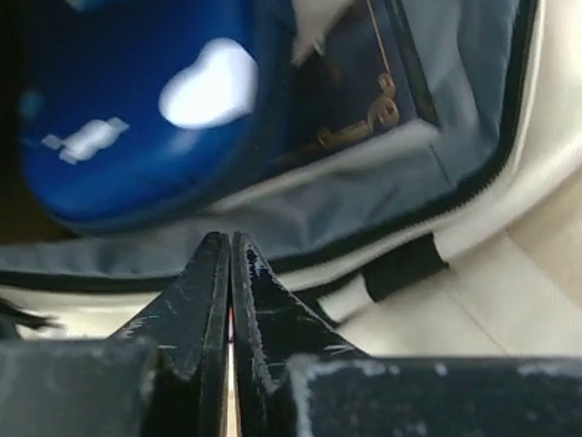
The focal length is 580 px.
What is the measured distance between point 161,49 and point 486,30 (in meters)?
0.098

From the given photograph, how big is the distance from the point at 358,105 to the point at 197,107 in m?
0.084

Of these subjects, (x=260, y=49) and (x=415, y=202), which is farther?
(x=415, y=202)

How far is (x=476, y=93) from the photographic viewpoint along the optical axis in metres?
0.193

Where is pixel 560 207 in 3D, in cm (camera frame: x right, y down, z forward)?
(8.8, -0.4, 19.8)

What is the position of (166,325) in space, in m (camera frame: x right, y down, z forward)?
(-0.018, 0.016, 0.085)

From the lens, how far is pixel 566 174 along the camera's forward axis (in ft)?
0.590

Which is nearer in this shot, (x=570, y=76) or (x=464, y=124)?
(x=570, y=76)

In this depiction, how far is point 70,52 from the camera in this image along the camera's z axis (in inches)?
6.78

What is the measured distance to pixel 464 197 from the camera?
189 mm

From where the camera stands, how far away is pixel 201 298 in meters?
0.097

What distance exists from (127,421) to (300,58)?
20.7cm

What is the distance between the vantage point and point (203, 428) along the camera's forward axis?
0.177 feet

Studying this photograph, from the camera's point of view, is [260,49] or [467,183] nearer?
[260,49]

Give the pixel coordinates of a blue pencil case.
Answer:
(136, 34)

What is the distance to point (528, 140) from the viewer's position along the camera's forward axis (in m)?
0.178

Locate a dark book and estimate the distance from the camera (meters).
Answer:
(372, 93), 0.212 meters

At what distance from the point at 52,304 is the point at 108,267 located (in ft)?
0.077

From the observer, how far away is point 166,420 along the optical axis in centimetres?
4.1
